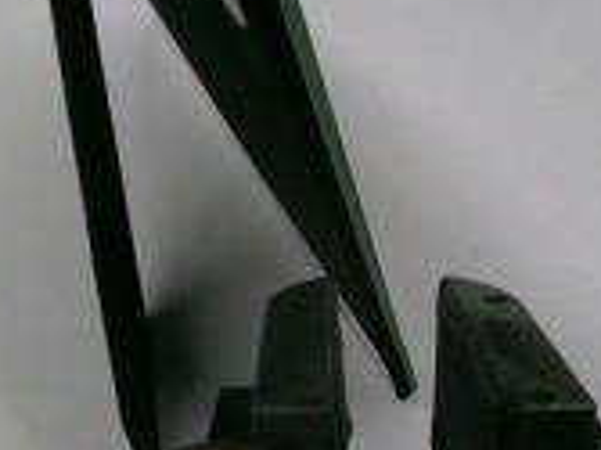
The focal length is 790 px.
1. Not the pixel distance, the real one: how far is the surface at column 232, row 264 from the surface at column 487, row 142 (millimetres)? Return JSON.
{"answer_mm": 84}
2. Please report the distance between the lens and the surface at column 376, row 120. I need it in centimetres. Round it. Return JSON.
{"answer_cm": 24}
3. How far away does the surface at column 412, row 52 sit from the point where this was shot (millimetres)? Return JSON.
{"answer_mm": 256}
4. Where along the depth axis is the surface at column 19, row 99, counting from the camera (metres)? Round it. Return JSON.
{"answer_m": 0.26}
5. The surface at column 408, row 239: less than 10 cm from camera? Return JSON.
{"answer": false}
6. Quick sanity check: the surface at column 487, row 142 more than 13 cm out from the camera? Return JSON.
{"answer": true}
